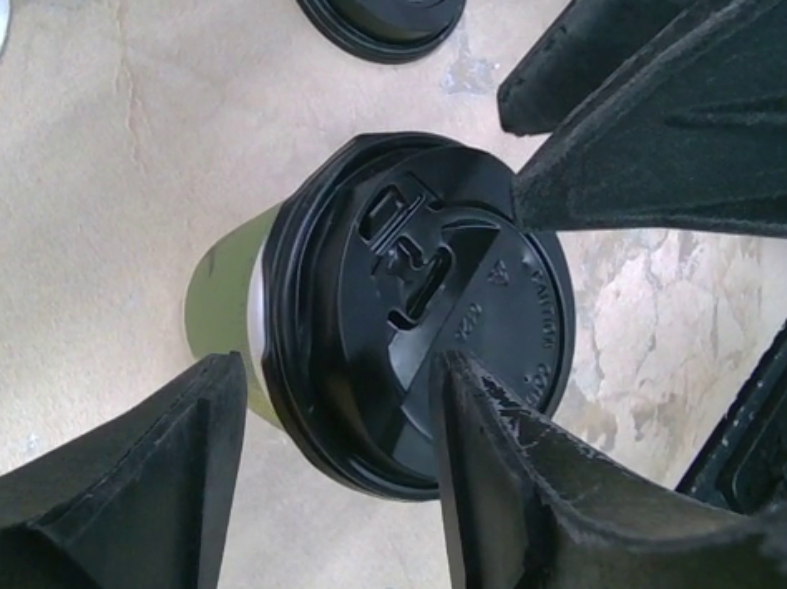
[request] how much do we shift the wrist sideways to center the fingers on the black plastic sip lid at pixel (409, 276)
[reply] 1.5 centimeters to the right
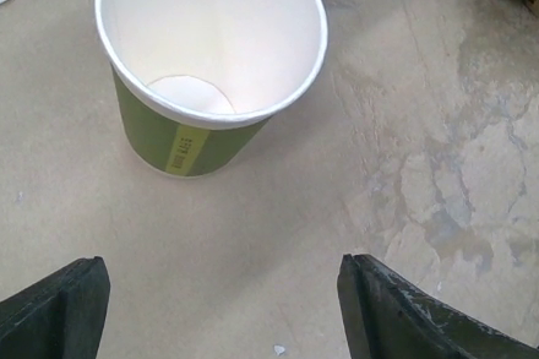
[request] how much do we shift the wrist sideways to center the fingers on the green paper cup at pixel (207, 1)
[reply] 1.3 centimeters to the left
